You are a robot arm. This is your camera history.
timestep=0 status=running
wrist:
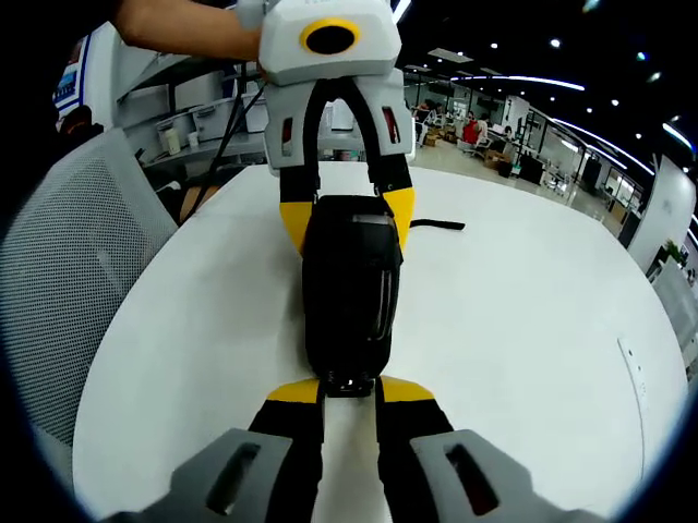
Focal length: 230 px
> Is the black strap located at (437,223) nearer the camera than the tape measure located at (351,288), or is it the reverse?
the tape measure
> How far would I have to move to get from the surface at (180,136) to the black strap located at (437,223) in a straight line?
147.5 centimeters
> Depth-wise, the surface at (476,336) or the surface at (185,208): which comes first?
the surface at (476,336)
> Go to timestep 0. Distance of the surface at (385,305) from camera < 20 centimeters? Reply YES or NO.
YES
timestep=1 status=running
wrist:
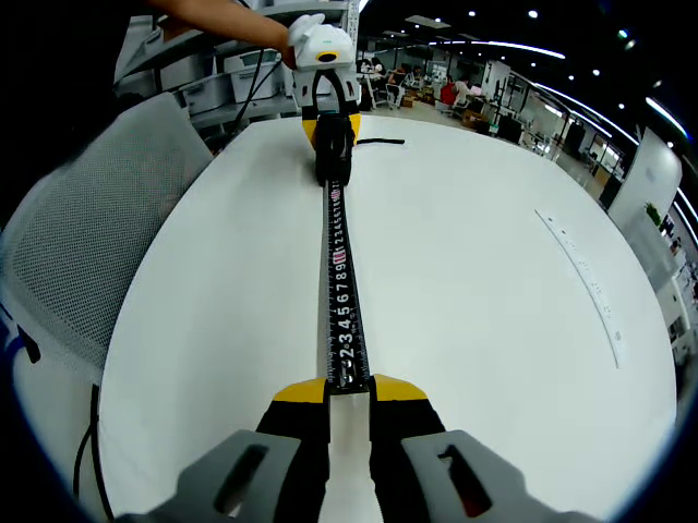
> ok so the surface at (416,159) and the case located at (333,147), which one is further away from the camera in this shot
the surface at (416,159)
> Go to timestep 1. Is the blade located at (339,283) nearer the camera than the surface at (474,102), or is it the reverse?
the blade located at (339,283)
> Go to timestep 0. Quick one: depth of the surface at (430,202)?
31.2 centimeters
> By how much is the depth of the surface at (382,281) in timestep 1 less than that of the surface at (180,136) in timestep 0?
71.2 centimeters
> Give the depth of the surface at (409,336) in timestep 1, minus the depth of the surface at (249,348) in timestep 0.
2.4 centimeters
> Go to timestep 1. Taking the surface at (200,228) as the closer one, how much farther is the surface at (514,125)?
288.2 centimeters
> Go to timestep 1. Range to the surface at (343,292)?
16.4 centimeters
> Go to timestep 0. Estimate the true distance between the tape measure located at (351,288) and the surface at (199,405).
11.9 centimeters
